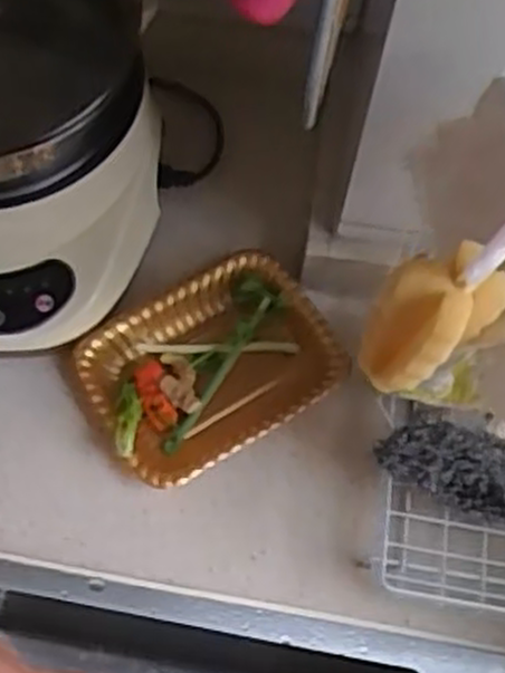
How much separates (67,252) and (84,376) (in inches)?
3.85

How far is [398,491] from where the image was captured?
0.648 m

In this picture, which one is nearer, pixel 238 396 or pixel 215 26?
pixel 238 396

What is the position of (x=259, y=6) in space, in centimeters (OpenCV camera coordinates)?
(0.4, -18.7, 49.4)

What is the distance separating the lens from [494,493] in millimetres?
601

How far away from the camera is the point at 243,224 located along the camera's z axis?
757mm

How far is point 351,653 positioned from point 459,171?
34.3 cm

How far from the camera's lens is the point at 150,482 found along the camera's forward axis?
641mm

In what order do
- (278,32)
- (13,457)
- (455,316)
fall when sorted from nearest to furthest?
(455,316), (13,457), (278,32)

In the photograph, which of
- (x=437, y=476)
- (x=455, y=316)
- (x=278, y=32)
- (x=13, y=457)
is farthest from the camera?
(x=278, y=32)

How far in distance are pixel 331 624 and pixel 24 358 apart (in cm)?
30.9

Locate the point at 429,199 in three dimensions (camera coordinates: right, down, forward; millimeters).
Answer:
(103, -81, 523)

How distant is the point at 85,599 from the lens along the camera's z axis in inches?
24.84

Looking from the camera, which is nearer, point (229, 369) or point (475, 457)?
point (475, 457)

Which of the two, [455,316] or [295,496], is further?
[295,496]

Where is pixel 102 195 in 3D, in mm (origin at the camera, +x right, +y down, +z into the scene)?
(-118, -111, 683)

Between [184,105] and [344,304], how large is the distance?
0.242m

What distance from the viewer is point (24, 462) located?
66.3cm

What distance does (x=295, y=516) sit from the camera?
26.08 inches

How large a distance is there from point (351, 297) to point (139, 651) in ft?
1.188

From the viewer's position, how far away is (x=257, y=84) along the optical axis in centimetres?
87.4

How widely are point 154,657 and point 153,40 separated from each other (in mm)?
582

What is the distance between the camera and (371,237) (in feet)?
2.254
